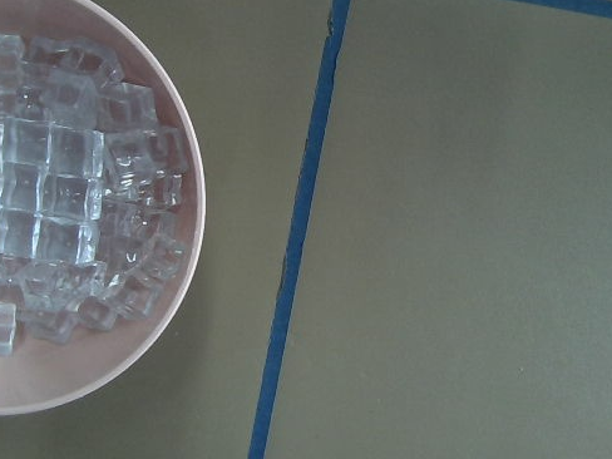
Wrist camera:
Query: Tell me the distance from the viewpoint to point column 182, row 384. Roughly is fine. Use a full sentence.
Result: The distance between the camera and point column 182, row 384 comes out to 36 cm.
Query: How far are point column 526, row 324 and point column 182, row 384 from each other? Roughly is fine. Use a full sentence.
Result: The distance from point column 526, row 324 to point column 182, row 384 is 22 cm.
Query: Measure the straight-line distance from point column 260, row 137 to point column 317, row 302. Roughly is fine. Use a full sentence.
Result: The real-world distance between point column 260, row 137 and point column 317, row 302 is approximately 11 cm.
Query: What is the depth value of point column 260, row 137? Roughly is fine. Use a full sentence.
Result: From the viewpoint of this photo, point column 260, row 137 is 35 cm away.
Query: Where along the depth axis is point column 546, row 136, counting from the camera? Roughly is fine. Use a full sentence.
Result: The camera sees point column 546, row 136 at a depth of 35 cm.
